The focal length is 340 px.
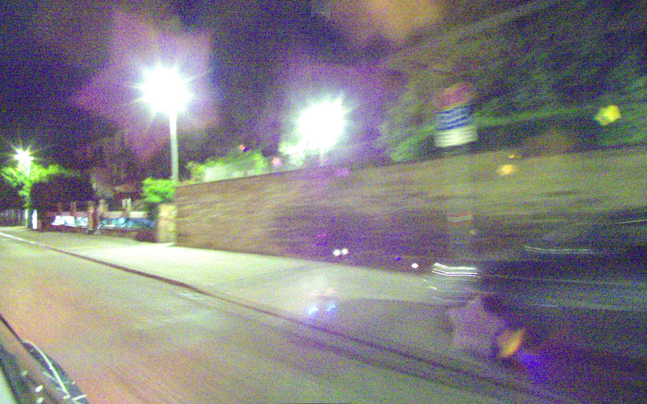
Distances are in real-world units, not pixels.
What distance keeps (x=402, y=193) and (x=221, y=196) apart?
21.0 ft

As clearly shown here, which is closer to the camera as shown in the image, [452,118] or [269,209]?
[452,118]

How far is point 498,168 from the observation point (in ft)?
21.8

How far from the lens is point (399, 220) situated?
773 centimetres

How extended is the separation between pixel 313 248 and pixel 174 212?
6.79 m

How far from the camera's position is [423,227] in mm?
7371

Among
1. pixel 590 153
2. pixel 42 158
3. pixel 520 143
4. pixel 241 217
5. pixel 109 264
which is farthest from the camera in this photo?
pixel 42 158

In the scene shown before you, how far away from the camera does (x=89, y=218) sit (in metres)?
20.5

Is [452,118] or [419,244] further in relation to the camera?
[419,244]

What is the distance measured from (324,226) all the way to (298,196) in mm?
1215

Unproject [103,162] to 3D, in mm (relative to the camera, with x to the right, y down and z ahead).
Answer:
(-22725, -3955, 35587)

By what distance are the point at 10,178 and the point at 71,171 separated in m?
5.24

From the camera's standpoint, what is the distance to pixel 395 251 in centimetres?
778

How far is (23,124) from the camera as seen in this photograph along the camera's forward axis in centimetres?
4260

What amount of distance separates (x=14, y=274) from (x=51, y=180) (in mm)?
24056

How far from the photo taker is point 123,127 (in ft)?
96.9

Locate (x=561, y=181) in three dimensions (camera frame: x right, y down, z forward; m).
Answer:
(4.37, -0.33, 6.04)

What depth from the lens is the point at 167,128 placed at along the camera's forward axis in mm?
24442

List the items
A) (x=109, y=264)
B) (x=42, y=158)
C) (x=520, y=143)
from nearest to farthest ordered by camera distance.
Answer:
(x=520, y=143)
(x=109, y=264)
(x=42, y=158)

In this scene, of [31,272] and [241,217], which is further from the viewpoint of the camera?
[241,217]

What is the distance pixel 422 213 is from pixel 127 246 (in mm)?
10675

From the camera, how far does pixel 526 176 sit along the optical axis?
636cm

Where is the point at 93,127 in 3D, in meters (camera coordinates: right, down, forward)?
(-26.26, -8.36, 39.23)
